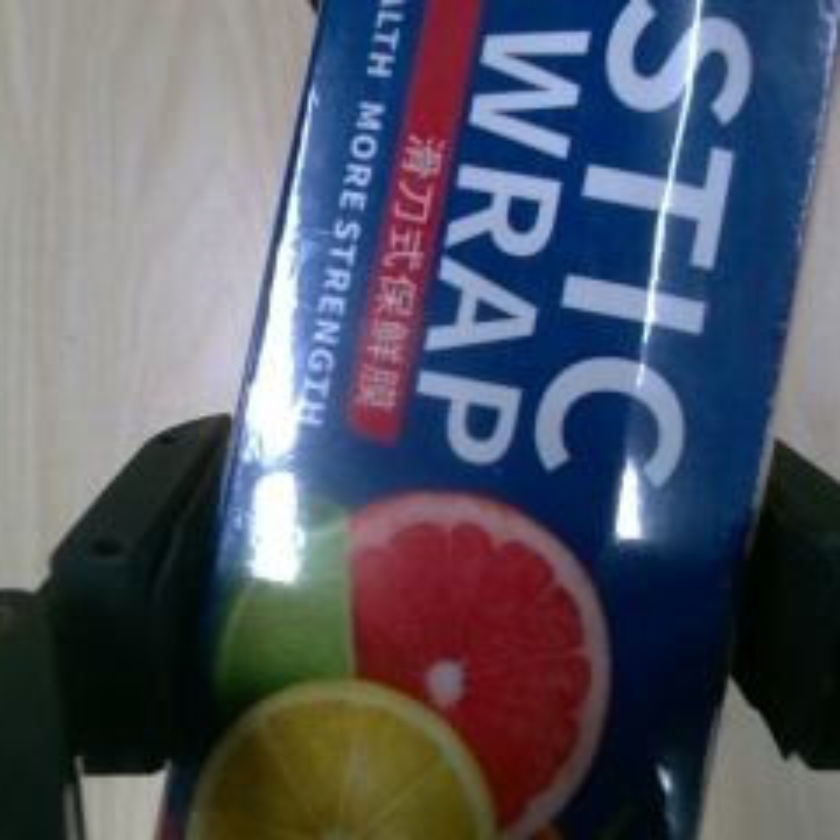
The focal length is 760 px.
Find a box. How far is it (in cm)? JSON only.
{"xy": [491, 491], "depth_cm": 7.3}
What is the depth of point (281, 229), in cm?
7.5
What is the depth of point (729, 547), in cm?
7.3
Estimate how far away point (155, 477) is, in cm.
8.0
